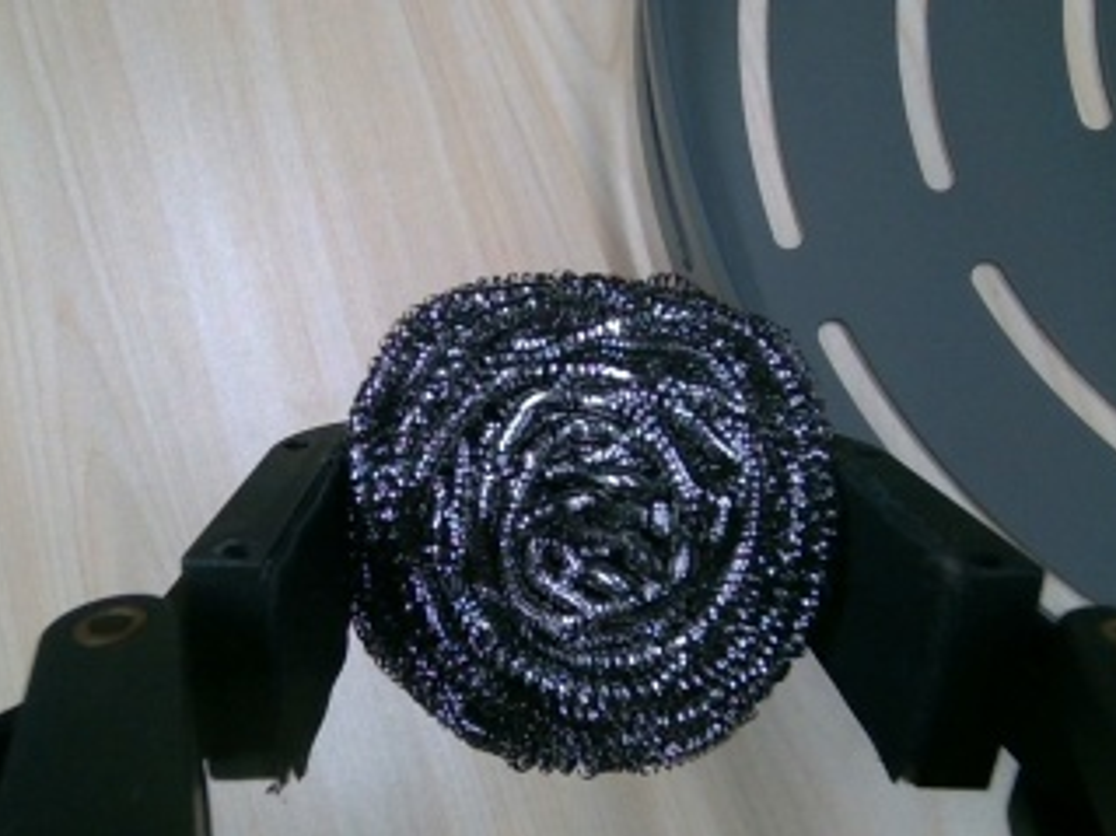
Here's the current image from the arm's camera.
Query: Can you estimate how wide the round steel scourer actually is?
Result: 4.6 centimeters
Query: Depth estimate for the round steel scourer, please.
Result: 6.7 centimeters
